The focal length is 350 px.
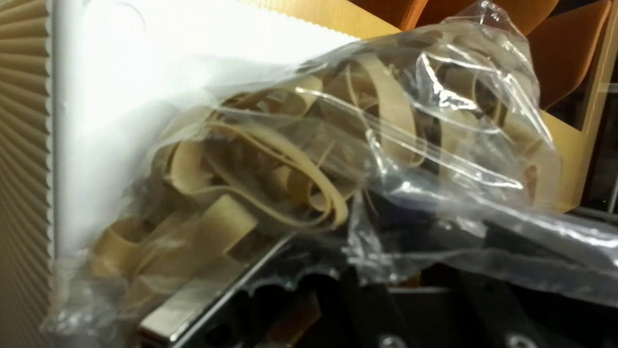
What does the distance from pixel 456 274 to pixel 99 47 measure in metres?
0.13

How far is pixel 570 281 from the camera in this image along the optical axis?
3.87 inches

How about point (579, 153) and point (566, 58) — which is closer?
point (566, 58)

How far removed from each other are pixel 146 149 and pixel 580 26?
1766 mm

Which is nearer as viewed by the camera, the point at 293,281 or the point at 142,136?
the point at 293,281

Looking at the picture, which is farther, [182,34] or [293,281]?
[182,34]

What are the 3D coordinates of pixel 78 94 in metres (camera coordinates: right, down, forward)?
(-0.072, -0.025, 0.112)

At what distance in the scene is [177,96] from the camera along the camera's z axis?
0.14 m

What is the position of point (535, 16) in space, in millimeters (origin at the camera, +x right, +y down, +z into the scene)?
(634, -440, 990)

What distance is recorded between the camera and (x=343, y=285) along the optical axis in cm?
9.3

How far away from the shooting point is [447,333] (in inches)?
3.25

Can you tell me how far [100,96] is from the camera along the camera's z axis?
4.57 inches

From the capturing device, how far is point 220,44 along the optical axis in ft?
0.47

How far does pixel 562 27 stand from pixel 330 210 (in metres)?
1.76

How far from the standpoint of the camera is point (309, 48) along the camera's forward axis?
0.583ft

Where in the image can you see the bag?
(396, 135)

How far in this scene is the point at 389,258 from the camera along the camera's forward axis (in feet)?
0.34
